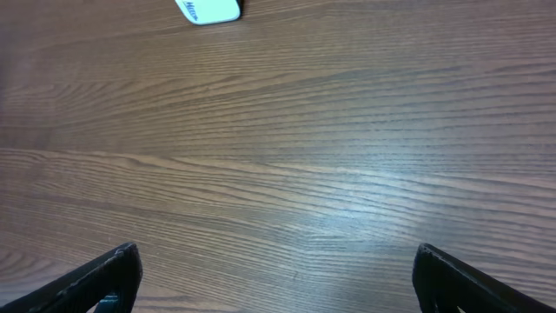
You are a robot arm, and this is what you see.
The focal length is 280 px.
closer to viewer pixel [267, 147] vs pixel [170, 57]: pixel [267, 147]
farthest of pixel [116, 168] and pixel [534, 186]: pixel [116, 168]
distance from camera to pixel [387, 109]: 31.4 centimetres
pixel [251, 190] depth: 33.7 centimetres
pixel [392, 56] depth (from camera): 32.9 centimetres
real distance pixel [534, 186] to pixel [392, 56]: 19.0 centimetres
